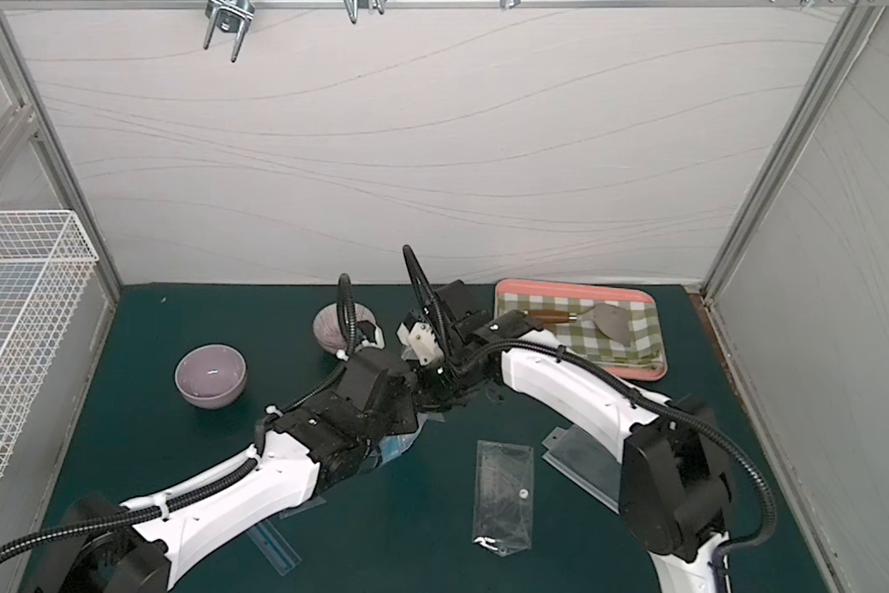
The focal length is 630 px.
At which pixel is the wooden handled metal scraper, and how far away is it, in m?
(612, 320), 1.175 m
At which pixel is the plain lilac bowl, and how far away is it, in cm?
(211, 375), 107.0 cm
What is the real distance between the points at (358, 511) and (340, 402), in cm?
33.8
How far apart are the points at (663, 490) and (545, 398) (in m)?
0.156
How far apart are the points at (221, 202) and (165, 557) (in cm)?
79.2
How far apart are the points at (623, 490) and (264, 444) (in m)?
0.334
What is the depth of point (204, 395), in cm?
103.4
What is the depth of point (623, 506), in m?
0.588
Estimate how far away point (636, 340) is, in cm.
114.8
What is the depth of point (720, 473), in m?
0.580
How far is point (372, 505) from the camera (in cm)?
95.4
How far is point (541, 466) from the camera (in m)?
0.995
